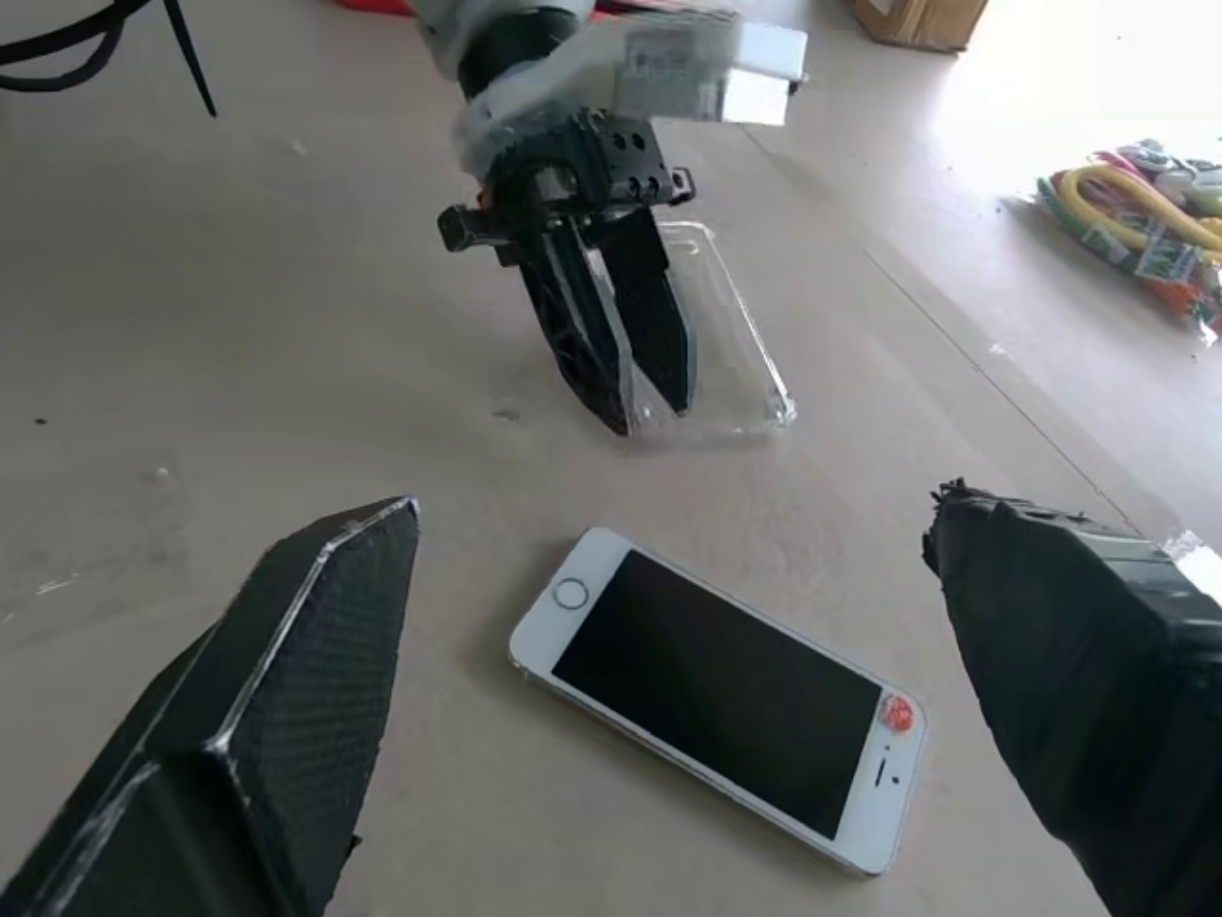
Measured along its longest side, the white smartphone is about 12 centimeters.
The distance separating the white smartphone seen at (804, 736) and the round home button seen at (569, 593) is roughly 8 centimeters.
